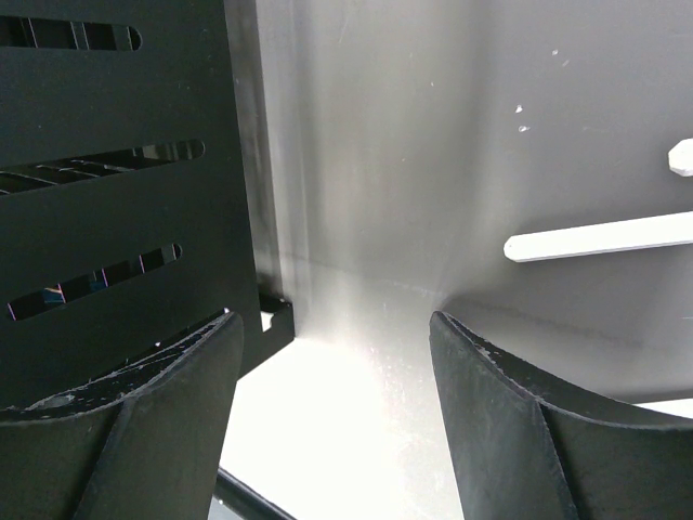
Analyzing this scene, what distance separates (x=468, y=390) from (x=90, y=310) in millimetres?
105

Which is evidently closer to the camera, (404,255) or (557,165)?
(557,165)

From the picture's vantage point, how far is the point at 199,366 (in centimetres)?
10.1

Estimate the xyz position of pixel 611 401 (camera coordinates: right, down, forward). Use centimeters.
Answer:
(4.8, 2.5, 7.6)

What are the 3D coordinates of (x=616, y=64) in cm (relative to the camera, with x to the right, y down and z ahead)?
(6.3, -4.6, 9.8)

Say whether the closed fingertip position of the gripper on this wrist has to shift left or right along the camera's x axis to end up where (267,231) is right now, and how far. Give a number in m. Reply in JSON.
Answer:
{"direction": "left", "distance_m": 0.031}

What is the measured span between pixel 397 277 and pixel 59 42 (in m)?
0.119

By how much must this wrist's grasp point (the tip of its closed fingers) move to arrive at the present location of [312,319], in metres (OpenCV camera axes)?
(-0.012, 0.005, 0.042)

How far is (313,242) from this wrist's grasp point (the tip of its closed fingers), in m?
0.039

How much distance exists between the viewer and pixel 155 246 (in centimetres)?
13.1

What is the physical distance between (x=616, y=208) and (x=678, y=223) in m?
0.013

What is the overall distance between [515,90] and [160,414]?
114mm

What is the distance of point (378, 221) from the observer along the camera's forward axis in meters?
0.152

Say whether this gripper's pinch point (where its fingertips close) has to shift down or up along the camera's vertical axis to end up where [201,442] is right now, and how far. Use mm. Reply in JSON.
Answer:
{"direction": "down", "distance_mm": 24}

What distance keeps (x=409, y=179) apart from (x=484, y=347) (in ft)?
0.195

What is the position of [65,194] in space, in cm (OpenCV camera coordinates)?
(-7.2, -1.8, 10.8)

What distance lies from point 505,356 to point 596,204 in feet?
0.156

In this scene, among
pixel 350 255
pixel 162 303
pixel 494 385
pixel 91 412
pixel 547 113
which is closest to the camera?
pixel 91 412

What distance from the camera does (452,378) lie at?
11.9 cm

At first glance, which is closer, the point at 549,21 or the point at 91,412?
the point at 91,412

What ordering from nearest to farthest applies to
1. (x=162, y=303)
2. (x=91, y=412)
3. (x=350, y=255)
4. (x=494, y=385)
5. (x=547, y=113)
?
(x=91, y=412) < (x=494, y=385) < (x=547, y=113) < (x=162, y=303) < (x=350, y=255)

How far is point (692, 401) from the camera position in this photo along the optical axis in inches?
4.37

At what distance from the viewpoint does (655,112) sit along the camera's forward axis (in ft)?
0.316

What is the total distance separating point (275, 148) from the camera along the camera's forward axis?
6.62 inches

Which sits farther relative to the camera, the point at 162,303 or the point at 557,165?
the point at 162,303

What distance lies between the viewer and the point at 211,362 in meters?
0.111

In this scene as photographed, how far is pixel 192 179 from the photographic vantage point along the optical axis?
0.138m
